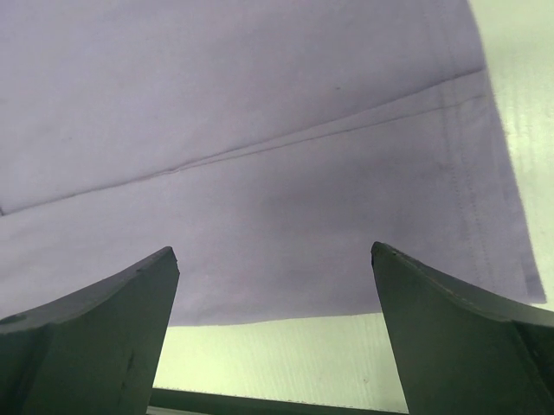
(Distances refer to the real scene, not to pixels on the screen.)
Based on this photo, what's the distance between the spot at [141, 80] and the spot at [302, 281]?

7 inches.

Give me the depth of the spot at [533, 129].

6 inches.

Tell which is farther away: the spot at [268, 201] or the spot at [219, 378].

The spot at [219, 378].

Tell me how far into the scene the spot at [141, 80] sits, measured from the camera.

10 inches.

